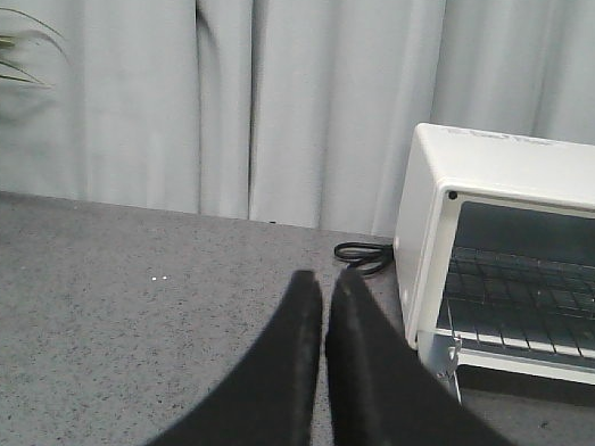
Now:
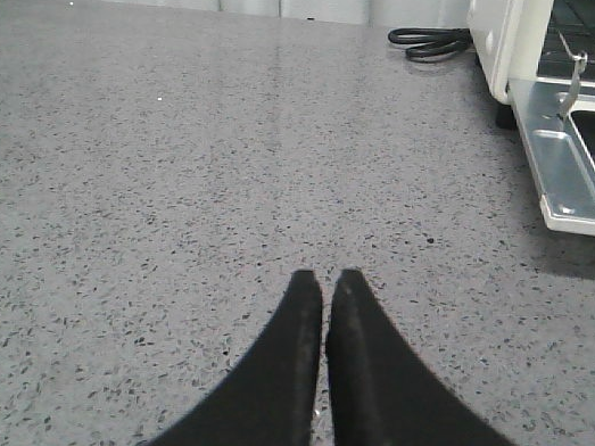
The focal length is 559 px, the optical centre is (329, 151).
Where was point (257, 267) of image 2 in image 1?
out of view
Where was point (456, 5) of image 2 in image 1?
[386, 218]
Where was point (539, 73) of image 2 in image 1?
[437, 326]
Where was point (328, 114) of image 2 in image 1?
hidden
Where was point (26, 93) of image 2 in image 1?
[61, 329]
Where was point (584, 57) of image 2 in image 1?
[460, 340]
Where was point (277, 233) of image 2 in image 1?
out of view
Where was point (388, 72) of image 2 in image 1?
hidden
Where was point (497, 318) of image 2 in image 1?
out of view
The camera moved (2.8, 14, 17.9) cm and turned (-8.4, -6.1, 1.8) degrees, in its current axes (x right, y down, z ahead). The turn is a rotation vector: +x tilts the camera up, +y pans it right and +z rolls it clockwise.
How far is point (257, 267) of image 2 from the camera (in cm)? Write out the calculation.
Same point in image 1: out of view, so can't triangulate
Depth by eye ~ 25.7 cm
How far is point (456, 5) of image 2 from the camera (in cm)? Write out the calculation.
Same point in image 1: (386, 218)
Lens distortion: small
Corrected for the turn = (386, 218) rotated by (8.4, 6.1, -1.8) degrees = (447, 133)
Parallax in y = 133 - 5 = 128 px
Pixels from centre = 133 - 151 = -18 px
Depth = (focal length * move down - pixels from centre * move ahead) / parallax = (559 * 14 - (-18) * 17.9) / 128 = (7826 - (-322.2)) / 128 = 8148.2 / 128 = 63.7 cm
